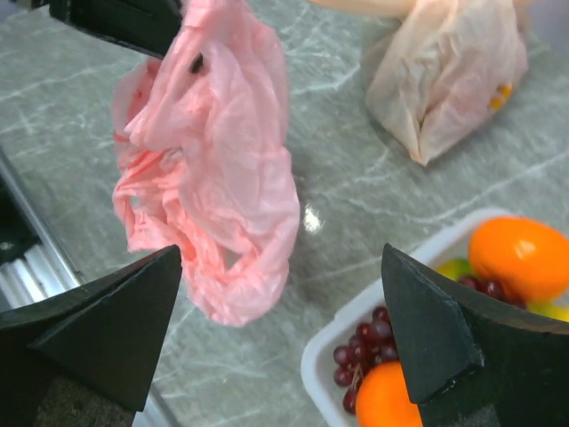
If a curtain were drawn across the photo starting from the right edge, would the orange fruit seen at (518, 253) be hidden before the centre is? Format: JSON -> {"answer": "yes"}
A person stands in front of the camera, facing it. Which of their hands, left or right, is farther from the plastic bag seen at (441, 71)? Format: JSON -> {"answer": "right"}
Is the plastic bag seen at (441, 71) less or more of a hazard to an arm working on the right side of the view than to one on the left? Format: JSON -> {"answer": "more"}
